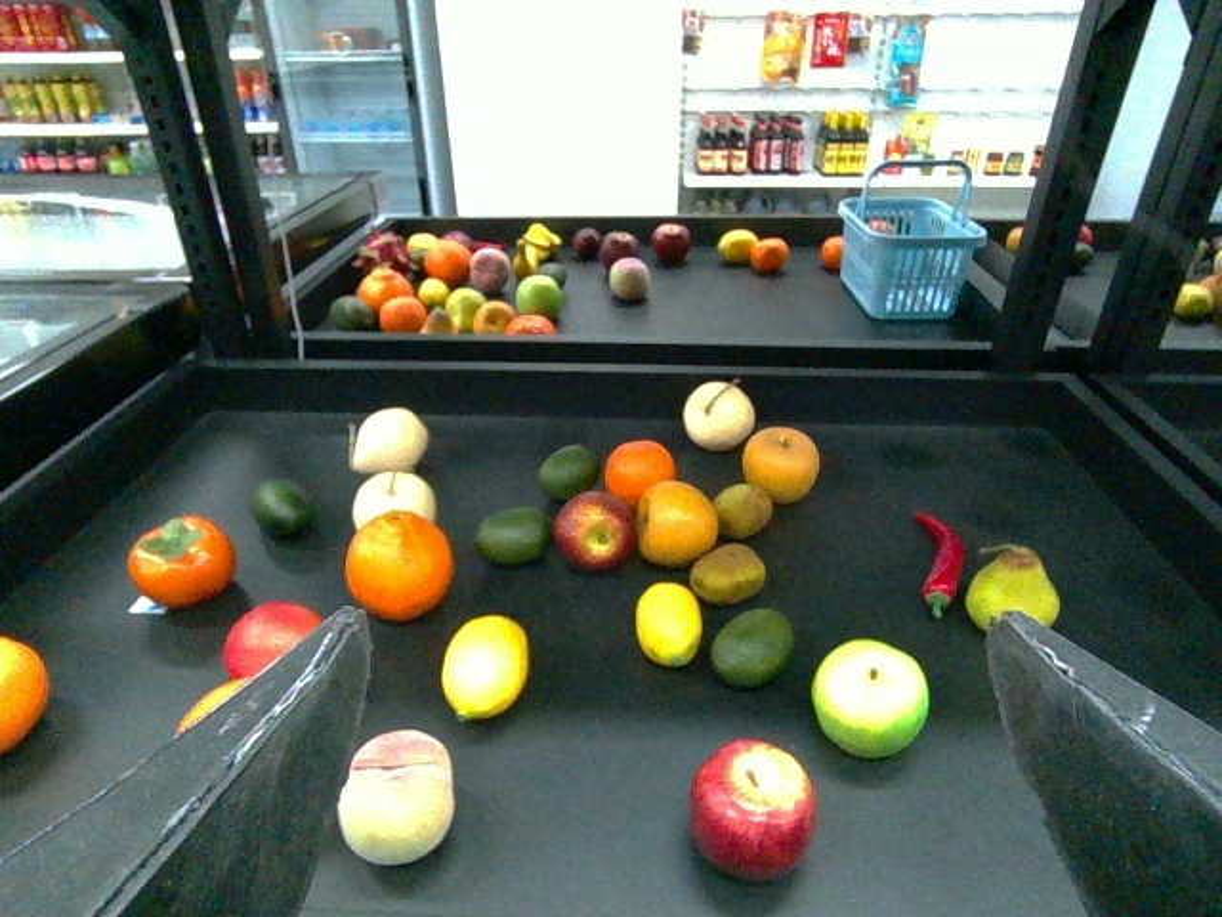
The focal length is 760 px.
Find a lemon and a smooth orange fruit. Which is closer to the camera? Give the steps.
Lemon: at (485, 667), depth ≈ 60.0 cm
Smooth orange fruit: at (401, 558), depth ≈ 67.5 cm
Comparison: 60.0 < 67.5
Answer: lemon
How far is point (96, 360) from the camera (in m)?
0.97
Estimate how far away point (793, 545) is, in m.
0.82
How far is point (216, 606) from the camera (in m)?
0.73
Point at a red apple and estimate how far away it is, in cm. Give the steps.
Position in the image: (753, 793)
Edge pixels: (692, 810), (816, 810)
Apparent size = 816 - 692 = 124 px
Physical size ≈ 8.0 cm
Depth = focal length × physical size / apparent size = 760 × 8.0 / 124 = 49.0 cm
